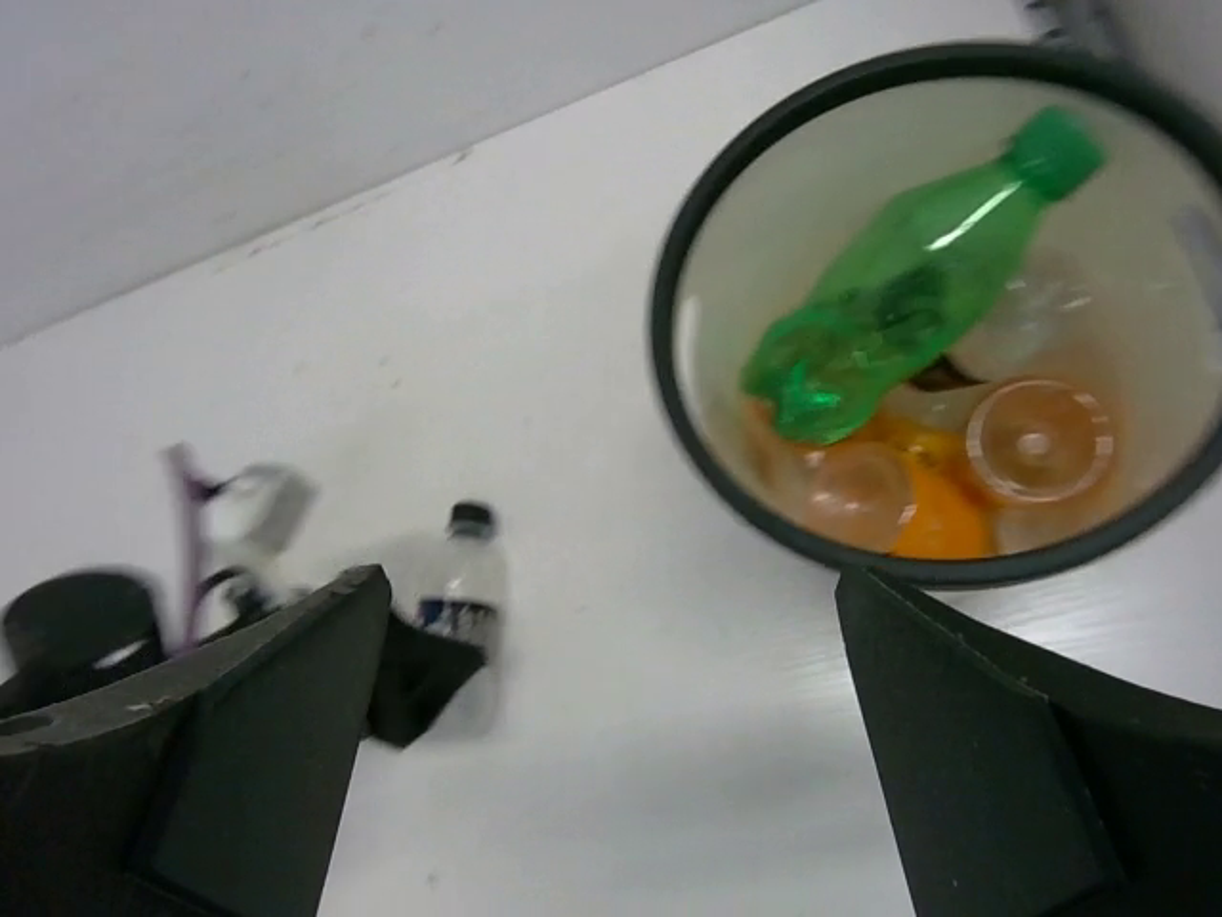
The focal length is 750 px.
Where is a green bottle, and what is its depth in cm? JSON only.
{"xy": [936, 256], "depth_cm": 30.0}
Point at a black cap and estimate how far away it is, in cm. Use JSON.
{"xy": [472, 516], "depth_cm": 53.5}
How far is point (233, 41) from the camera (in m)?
0.544
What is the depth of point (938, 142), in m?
0.291
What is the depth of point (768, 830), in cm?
44.2
